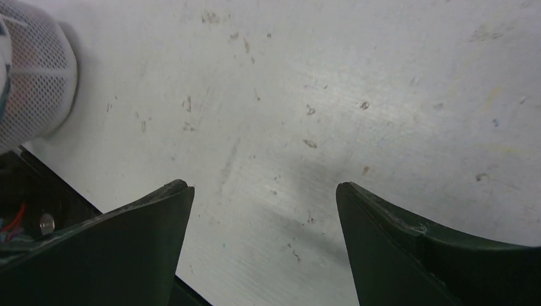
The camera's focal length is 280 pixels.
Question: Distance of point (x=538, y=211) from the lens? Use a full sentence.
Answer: Measured from the camera, point (x=538, y=211) is 14.5 cm away.

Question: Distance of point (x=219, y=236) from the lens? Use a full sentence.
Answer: Measured from the camera, point (x=219, y=236) is 23.2 cm away.

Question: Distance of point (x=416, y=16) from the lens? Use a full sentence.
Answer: Measured from the camera, point (x=416, y=16) is 17.3 cm away.

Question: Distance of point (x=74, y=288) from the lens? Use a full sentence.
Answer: Measured from the camera, point (x=74, y=288) is 6.2 cm away.

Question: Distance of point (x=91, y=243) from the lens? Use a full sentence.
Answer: Measured from the camera, point (x=91, y=243) is 6.9 cm away.

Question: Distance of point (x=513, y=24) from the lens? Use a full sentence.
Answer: Measured from the camera, point (x=513, y=24) is 15.2 cm away.

